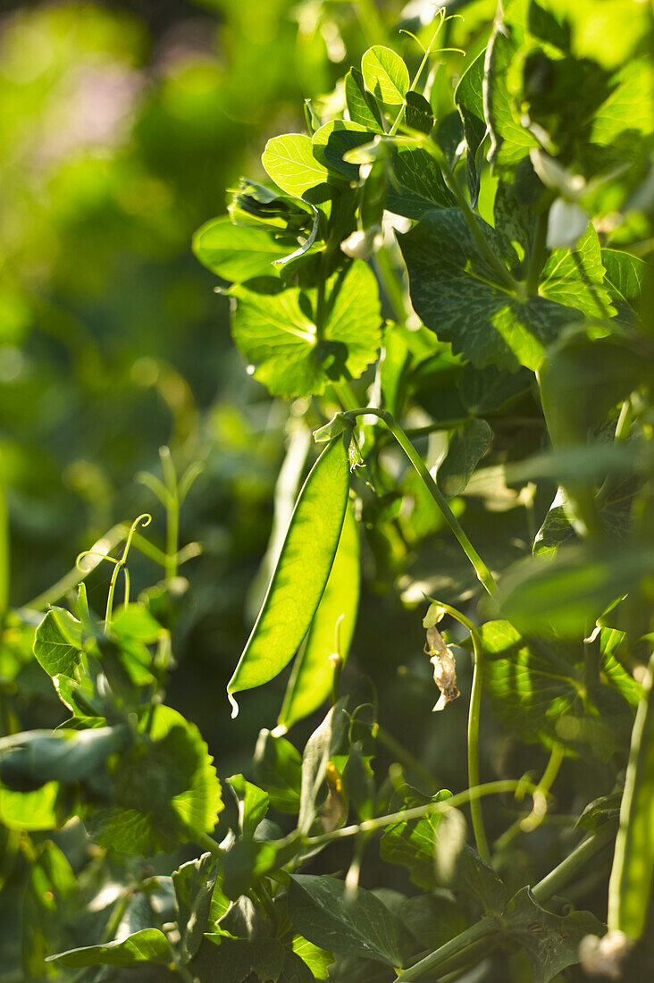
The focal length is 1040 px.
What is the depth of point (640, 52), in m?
0.23
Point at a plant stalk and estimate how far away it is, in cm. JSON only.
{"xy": [431, 491], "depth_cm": 26.3}
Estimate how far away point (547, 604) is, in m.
0.20
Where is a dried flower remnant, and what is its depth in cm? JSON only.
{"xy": [441, 667], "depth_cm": 26.7}
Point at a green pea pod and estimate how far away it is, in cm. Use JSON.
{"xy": [298, 572], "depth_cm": 27.0}
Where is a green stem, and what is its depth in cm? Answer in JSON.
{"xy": [473, 727], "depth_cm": 27.2}
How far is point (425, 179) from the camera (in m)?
0.27
